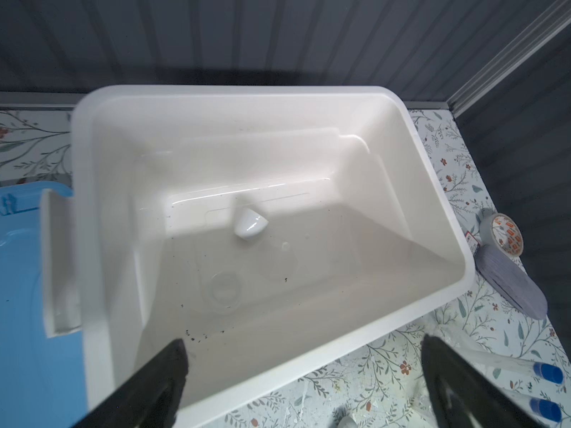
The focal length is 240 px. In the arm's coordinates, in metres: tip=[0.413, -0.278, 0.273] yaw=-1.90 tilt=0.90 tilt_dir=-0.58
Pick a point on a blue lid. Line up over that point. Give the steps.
Blue lid: at (22, 370)
Where the gripper would land: (243, 332)
Error right in the picture ≈ -0.215 m
Error up in the picture ≈ -0.030 m
Picture right, in the arm's axes = (cos(yaw), sin(yaw)) = (cos(-1.90), sin(-1.90)) = (-0.323, -0.946)
Picture up, in the arm's axes = (-sin(yaw), cos(yaw)) = (0.946, -0.323)
Move = error right × picture right + error up × picture up = -0.215 × (-0.323, -0.946) + (-0.030) × (0.946, -0.323) = (0.041, 0.213) m
Goal = tip + move = (0.413, -0.278) + (0.041, 0.213) = (0.454, -0.065) m
Length of the move = √(0.041² + 0.213²) = 0.217 m
Lined up already (within 0.02 m)? 0.217 ≥ 0.02, so no
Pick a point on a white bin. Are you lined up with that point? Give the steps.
White bin: at (360, 257)
Where the gripper would land: (243, 332)
Error right in the picture ≈ 0.183 m
Error up in the picture ≈ 0.105 m
Picture right, in the arm's axes = (cos(yaw), sin(yaw)) = (cos(-1.90), sin(-1.90)) = (-0.323, -0.946)
Picture up, in the arm's axes = (-sin(yaw), cos(yaw)) = (0.946, -0.323)
Move = error right × picture right + error up × picture up = 0.183 × (-0.323, -0.946) + 0.105 × (0.946, -0.323) = (0.040, -0.207) m
Goal = tip + move = (0.413, -0.278) + (0.040, -0.207) = (0.453, -0.485) m
Length of the move = √(0.040² + (-0.207)²) = 0.211 m
Lined up (within 0.02 m)? 0.211 ≥ 0.02, so no
